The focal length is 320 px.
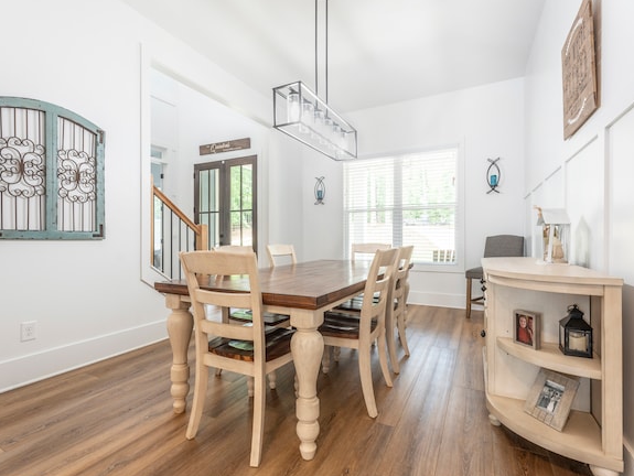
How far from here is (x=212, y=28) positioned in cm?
307

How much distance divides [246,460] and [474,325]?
2880mm

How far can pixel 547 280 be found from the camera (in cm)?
133

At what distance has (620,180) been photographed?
1.33m

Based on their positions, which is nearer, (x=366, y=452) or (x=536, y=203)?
(x=366, y=452)

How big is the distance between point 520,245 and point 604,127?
2.57m

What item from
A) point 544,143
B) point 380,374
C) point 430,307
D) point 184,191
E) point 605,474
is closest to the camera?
point 605,474

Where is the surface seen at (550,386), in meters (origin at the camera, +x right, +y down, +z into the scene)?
(1.09, 0.69, 1.49)

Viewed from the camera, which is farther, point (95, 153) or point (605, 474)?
point (95, 153)

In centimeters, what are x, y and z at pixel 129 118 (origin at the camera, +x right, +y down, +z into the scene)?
(-163, -104, 278)

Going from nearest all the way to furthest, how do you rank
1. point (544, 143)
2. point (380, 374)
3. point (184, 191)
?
point (380, 374) → point (544, 143) → point (184, 191)

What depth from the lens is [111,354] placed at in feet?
8.46

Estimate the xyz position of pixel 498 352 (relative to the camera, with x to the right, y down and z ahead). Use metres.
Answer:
(0.94, 0.59, 1.66)

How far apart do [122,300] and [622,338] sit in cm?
320

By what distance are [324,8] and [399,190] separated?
261 centimetres

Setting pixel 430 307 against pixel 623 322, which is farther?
pixel 430 307

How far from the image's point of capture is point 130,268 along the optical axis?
2.77 metres

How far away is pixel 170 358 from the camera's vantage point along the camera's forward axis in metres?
2.54

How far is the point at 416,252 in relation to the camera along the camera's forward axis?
15.3 feet

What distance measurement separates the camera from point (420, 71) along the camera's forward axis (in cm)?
381

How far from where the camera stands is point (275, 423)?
1639mm

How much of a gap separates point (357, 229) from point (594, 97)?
3.58 meters

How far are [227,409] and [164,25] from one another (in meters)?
3.35
